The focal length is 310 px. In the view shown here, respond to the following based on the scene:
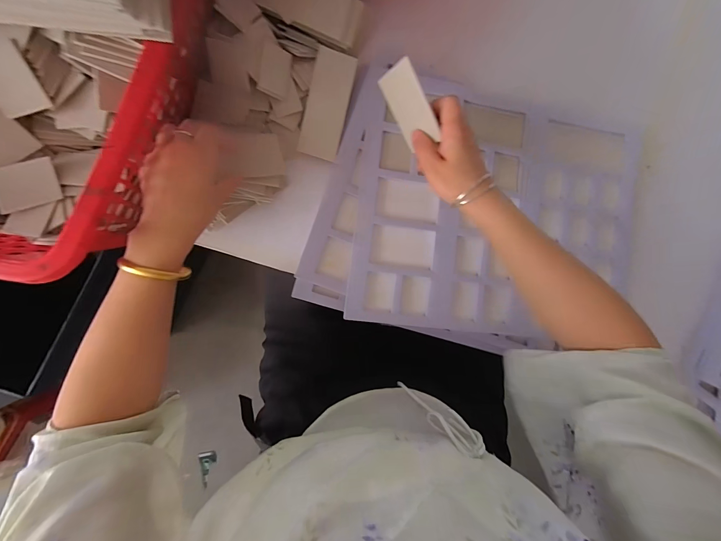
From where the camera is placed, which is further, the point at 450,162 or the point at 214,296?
the point at 214,296

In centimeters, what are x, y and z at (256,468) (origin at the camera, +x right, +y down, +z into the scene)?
(-11.8, 22.3, 35.1)

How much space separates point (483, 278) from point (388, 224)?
15.8 centimetres

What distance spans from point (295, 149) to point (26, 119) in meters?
0.272

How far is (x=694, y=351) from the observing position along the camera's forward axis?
1.647 ft

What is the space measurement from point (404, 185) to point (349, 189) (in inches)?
3.02

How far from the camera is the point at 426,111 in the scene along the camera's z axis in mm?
330

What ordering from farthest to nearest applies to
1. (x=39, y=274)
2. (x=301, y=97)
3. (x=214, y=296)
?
(x=214, y=296)
(x=301, y=97)
(x=39, y=274)

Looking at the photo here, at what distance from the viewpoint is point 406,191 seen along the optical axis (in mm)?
433

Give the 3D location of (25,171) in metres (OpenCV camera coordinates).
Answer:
(-0.328, -0.096, 0.304)

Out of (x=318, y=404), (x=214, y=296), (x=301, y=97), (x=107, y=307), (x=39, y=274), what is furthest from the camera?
(x=214, y=296)

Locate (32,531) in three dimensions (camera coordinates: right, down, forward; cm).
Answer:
(-22.1, 17.5, 20.9)

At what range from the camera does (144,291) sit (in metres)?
0.295

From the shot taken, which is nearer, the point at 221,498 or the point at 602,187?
the point at 221,498

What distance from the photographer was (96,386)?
275mm

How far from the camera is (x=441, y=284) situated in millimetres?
439

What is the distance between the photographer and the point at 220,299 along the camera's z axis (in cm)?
121.3

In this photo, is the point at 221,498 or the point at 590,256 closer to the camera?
the point at 221,498

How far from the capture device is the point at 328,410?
42.0 centimetres

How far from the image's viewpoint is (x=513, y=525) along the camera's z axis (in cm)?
21.4

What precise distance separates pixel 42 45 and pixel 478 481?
52.7cm

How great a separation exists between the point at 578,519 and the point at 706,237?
22.13 inches

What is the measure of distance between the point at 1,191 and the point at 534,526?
21.01 inches
